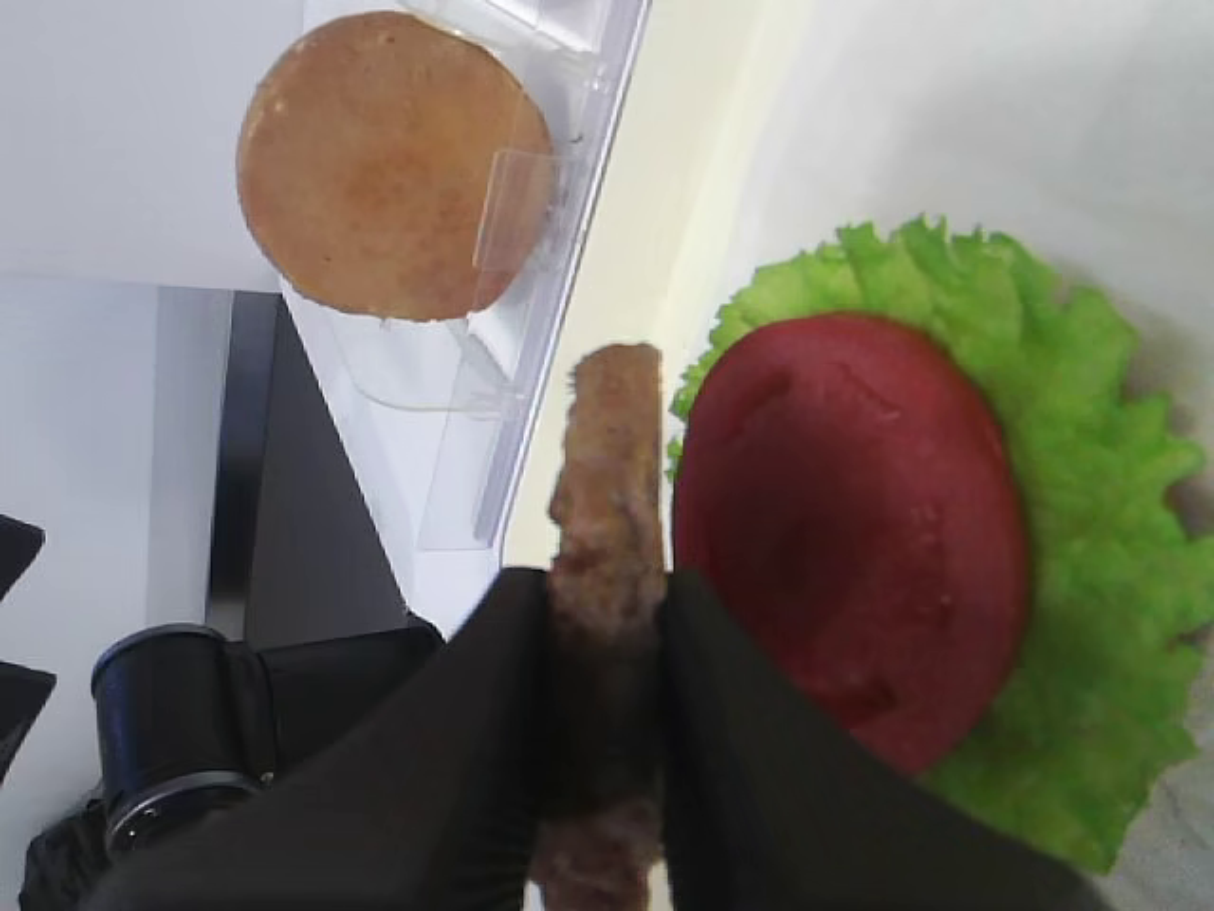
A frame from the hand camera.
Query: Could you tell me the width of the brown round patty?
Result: 9.2 cm wide.
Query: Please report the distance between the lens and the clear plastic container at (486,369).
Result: It's 35.4 cm away.
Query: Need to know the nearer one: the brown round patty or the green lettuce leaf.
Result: It looks like the green lettuce leaf is nearer.
